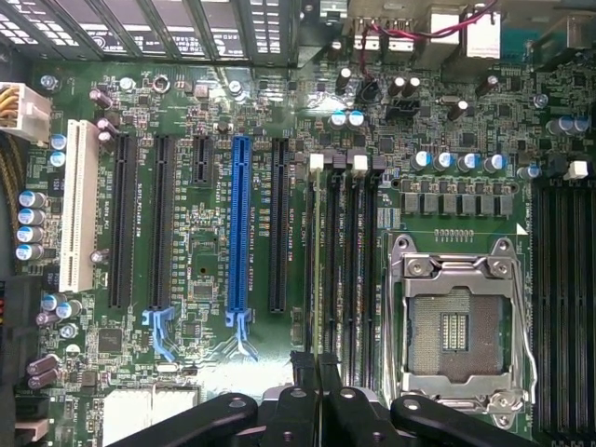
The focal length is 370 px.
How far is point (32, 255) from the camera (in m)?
0.186
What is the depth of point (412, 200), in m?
0.199
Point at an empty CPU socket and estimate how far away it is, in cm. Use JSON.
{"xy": [456, 321], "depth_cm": 19.7}
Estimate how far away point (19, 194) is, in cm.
19.1
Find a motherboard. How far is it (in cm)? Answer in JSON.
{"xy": [210, 251], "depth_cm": 19.7}
